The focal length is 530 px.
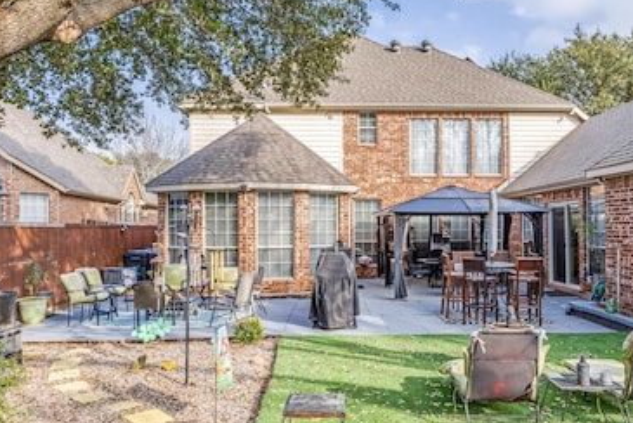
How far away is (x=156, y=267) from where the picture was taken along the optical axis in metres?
14.9

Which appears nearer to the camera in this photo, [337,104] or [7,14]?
[7,14]

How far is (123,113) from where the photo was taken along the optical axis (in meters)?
11.7

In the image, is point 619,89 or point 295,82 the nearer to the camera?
point 295,82

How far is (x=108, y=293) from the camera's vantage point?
11175mm

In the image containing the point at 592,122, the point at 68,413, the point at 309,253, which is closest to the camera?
the point at 68,413

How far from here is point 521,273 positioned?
1025 centimetres

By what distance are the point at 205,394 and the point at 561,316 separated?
26.8ft

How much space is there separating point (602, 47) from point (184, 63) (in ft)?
91.0

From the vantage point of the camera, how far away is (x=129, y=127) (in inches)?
482

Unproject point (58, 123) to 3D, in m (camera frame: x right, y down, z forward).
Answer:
(-5.60, -1.90, 12.08)

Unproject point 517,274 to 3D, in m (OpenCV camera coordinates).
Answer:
(3.82, 1.20, 9.72)

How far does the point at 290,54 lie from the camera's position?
10222 mm

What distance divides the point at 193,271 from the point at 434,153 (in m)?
9.58

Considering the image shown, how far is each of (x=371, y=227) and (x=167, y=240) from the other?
23.2 ft

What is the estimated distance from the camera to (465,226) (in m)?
18.4

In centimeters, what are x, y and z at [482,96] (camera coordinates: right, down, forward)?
(603, -413, 1874)

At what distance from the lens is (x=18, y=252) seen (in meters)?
12.6

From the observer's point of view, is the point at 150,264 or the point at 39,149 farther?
the point at 39,149

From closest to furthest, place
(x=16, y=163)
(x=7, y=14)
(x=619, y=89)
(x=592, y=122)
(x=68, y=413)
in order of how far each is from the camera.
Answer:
(x=7, y=14) → (x=68, y=413) → (x=592, y=122) → (x=16, y=163) → (x=619, y=89)

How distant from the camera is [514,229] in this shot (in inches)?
666

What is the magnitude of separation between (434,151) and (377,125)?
7.35 ft

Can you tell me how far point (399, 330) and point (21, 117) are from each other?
24931 mm
